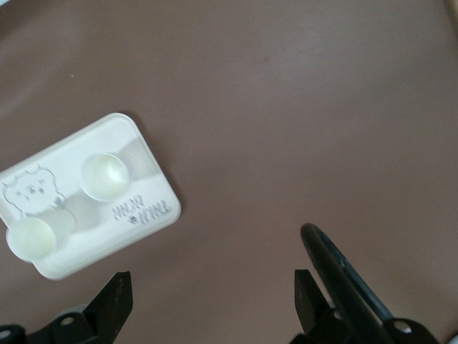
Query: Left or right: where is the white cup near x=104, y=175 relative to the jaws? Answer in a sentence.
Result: Measured against the claw, the white cup near x=104, y=175 lies left.
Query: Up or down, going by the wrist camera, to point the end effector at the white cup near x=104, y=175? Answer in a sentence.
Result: To point straight at the white cup near x=104, y=175, the robot's hand shifts in its camera picture up.
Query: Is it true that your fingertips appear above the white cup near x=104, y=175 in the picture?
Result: No.
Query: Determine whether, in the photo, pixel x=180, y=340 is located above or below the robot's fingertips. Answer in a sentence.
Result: In the photo, pixel x=180, y=340 is below the robot's fingertips.
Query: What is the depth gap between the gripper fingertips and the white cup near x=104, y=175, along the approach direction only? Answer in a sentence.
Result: To be level with the white cup near x=104, y=175, the gripper must still advance 32.3 cm.
